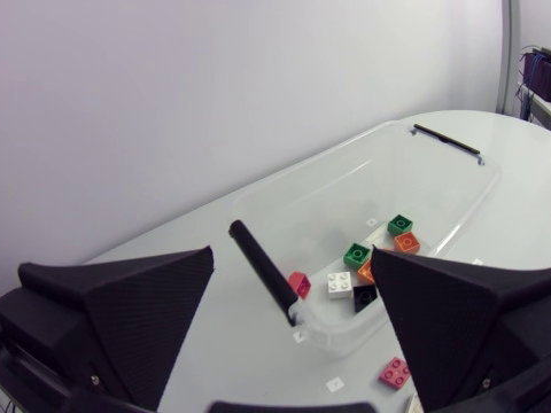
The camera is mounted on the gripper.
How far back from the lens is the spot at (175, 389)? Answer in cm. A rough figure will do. Roughly 28 cm.
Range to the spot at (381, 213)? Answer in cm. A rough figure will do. Roughly 41 cm.
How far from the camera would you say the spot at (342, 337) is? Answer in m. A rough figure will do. Roughly 0.15 m.
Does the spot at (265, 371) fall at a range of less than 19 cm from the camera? No.
